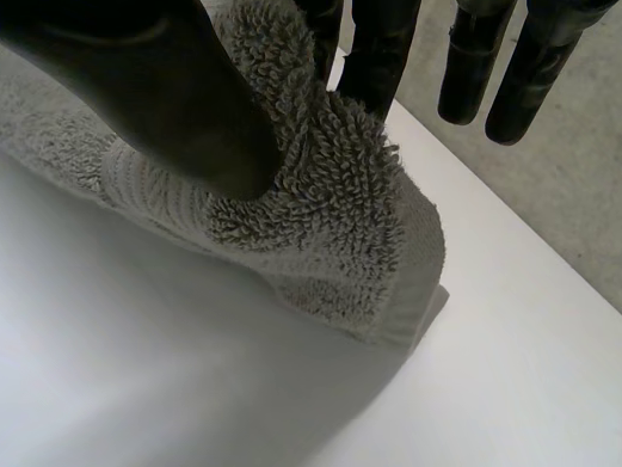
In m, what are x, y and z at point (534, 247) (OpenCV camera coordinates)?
(0.300, 0.019, 0.622)

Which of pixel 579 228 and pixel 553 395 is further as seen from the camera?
pixel 579 228

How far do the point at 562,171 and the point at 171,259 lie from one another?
54.6 cm

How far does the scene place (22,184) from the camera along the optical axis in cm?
28.3

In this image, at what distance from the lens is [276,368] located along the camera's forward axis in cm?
28.2

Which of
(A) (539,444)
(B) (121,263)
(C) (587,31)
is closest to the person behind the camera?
(B) (121,263)

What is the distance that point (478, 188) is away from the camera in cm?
66.7

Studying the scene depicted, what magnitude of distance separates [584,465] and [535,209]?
0.379 metres

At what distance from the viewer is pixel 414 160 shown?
627 millimetres

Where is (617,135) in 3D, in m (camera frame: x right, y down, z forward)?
(0.382, -0.122, 0.574)

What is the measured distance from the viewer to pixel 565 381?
430 mm

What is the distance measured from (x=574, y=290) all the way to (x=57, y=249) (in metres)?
0.582

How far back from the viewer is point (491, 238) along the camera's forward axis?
58.3cm

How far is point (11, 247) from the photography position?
0.834 ft

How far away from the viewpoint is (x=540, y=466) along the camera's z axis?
33.9 cm

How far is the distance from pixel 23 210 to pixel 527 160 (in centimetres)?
60.4

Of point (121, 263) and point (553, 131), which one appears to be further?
point (553, 131)

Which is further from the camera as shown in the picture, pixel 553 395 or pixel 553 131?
pixel 553 131

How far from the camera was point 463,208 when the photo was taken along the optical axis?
0.607 m

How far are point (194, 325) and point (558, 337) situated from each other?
392mm

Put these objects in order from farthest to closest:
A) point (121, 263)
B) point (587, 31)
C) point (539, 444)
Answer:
1. point (587, 31)
2. point (539, 444)
3. point (121, 263)

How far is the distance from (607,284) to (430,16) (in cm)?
45.1

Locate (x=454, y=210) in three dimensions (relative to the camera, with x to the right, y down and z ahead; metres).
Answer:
(0.181, -0.028, 0.589)
